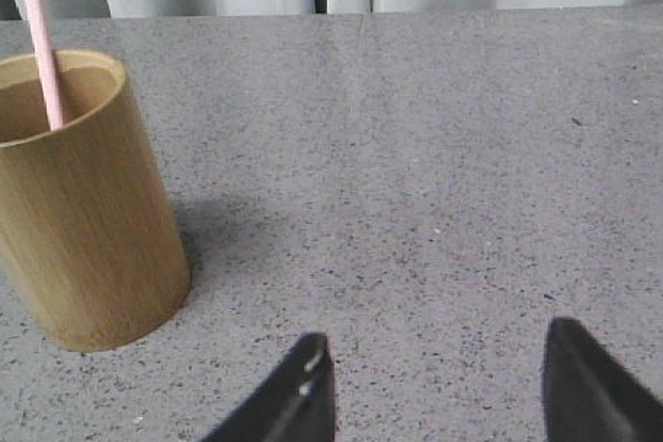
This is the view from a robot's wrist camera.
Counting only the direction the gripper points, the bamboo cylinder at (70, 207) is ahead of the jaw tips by 0.184m.
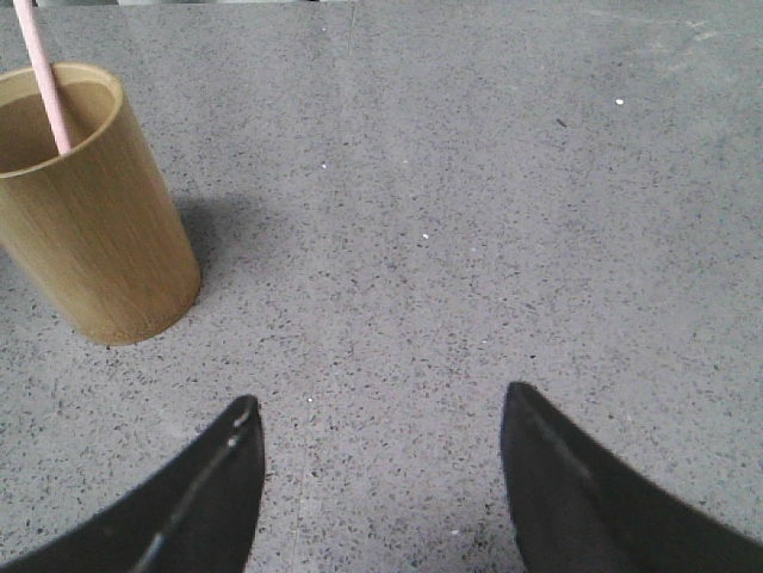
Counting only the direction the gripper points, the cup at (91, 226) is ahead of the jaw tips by 0.155m.
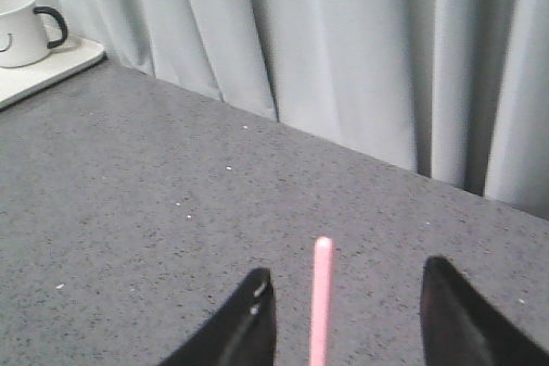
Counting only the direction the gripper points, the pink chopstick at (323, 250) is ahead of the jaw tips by 0.102m.
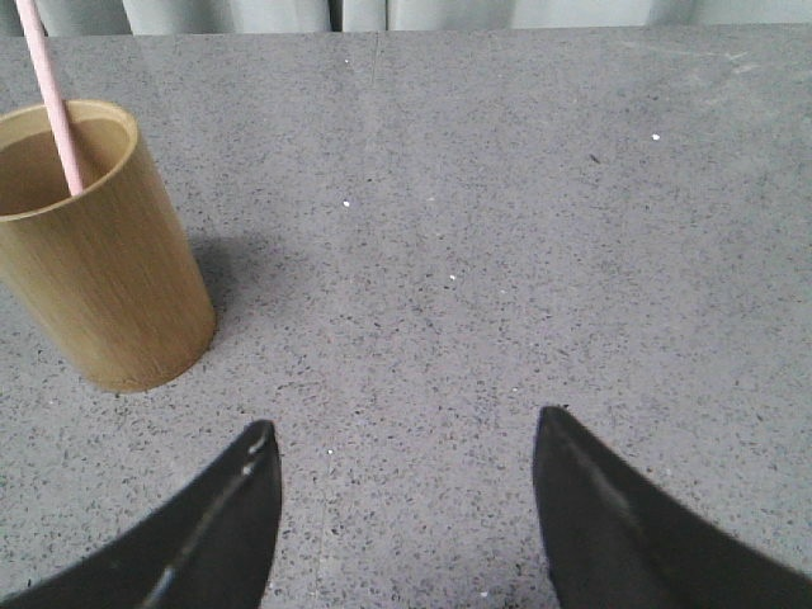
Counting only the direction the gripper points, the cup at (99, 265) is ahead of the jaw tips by 0.152m.
